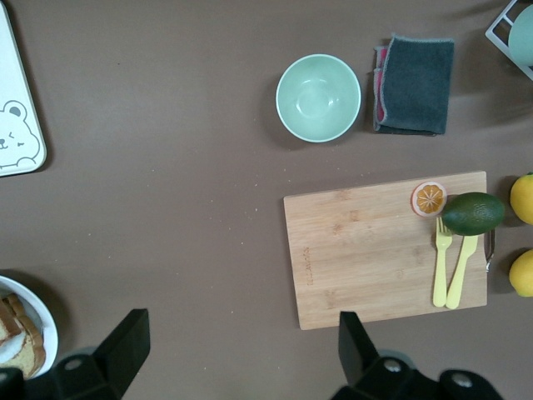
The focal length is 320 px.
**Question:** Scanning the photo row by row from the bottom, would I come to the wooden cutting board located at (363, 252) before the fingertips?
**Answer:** No

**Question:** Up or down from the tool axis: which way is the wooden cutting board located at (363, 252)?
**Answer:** Down

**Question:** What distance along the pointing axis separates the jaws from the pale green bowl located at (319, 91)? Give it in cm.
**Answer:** 34.7cm

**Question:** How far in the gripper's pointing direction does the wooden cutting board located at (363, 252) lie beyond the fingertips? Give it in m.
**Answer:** 0.367m

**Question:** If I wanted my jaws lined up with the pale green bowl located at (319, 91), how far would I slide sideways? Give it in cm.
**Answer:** Right by 9.1cm

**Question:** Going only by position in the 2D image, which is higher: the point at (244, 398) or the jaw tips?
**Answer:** The jaw tips

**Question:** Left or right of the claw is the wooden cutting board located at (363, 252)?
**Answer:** Right

